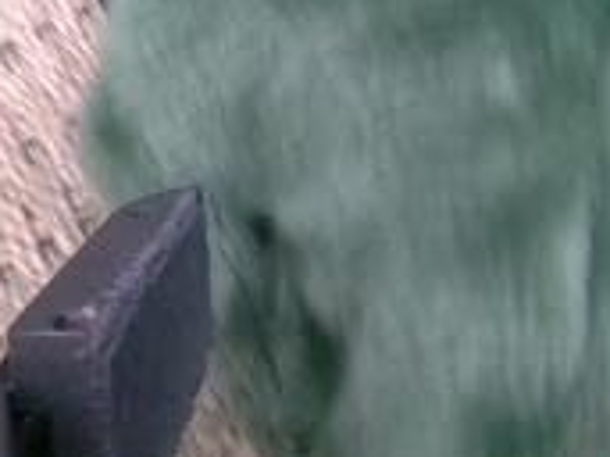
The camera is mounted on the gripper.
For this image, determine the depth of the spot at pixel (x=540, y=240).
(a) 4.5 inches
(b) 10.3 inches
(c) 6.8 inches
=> (a)
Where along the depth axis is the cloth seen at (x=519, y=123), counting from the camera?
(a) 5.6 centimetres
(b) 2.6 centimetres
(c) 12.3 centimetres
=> (c)
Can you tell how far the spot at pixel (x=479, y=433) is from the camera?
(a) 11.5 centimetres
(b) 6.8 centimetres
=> (a)
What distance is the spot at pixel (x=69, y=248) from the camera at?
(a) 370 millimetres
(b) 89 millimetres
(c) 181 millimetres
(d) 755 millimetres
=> (c)
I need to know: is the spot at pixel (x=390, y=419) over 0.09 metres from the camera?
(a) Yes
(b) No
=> (a)
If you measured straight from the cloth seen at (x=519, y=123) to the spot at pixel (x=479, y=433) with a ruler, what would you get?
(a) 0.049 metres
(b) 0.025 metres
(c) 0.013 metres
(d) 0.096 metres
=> (a)
